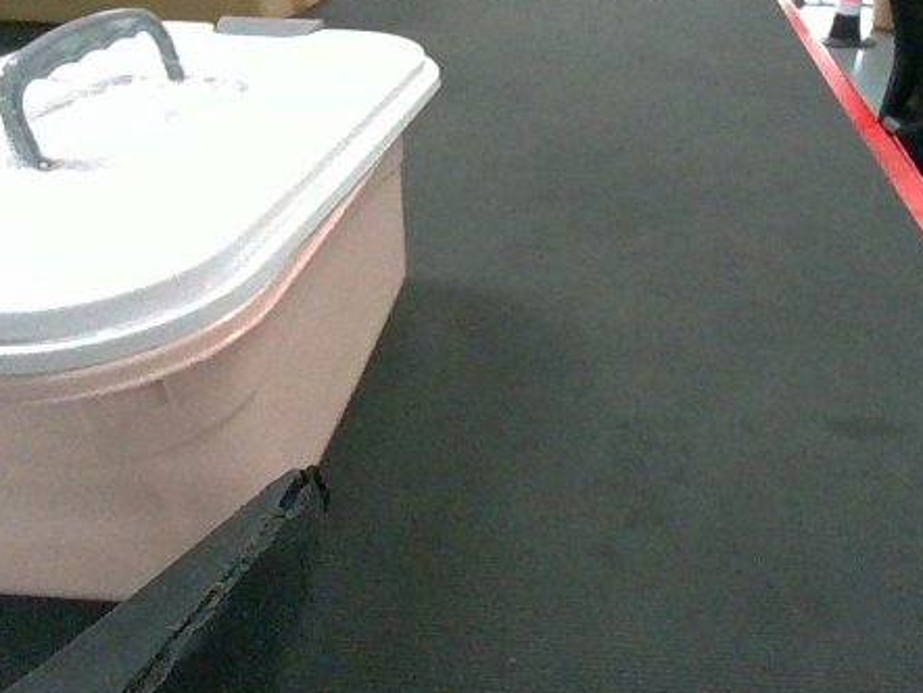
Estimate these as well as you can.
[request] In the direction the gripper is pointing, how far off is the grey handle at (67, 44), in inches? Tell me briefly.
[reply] The axial distance from the jaws to the grey handle at (67, 44) is 11.0 inches.
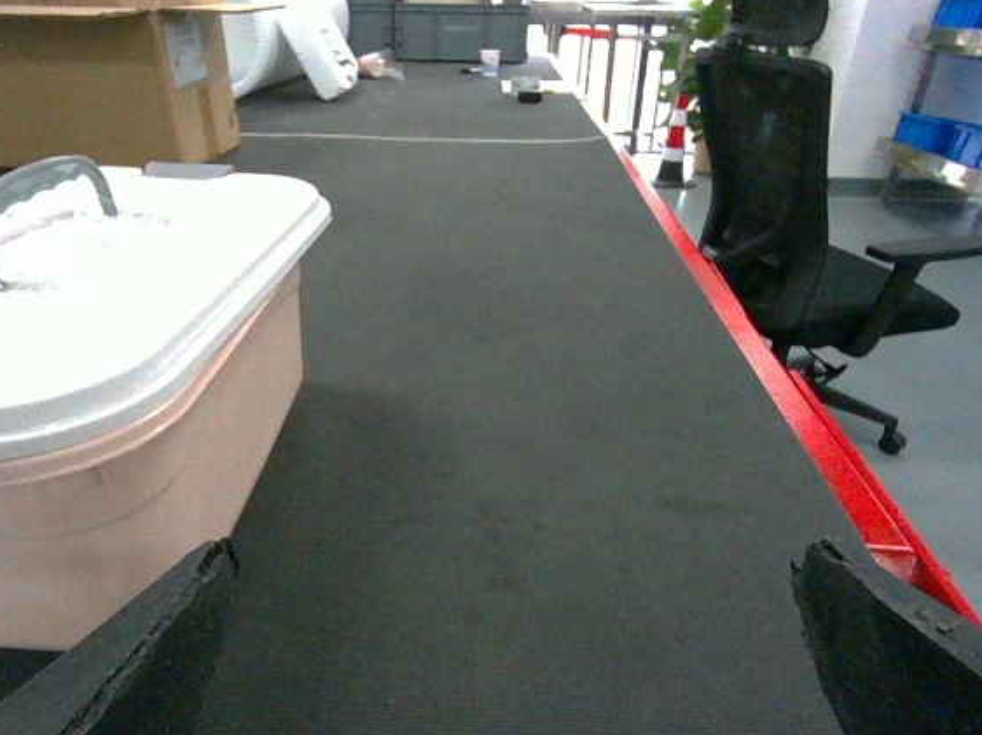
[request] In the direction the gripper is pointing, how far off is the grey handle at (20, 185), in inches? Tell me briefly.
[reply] The axial distance from the jaws to the grey handle at (20, 185) is 11.0 inches.
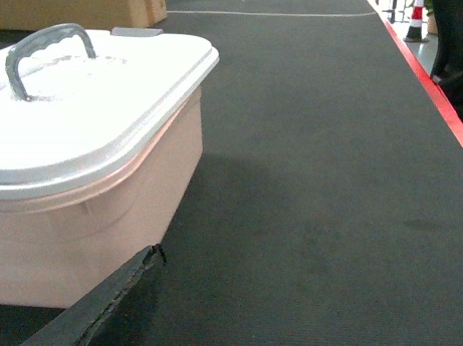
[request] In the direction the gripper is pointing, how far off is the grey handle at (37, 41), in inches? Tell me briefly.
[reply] The axial distance from the jaws to the grey handle at (37, 41) is 11.0 inches.
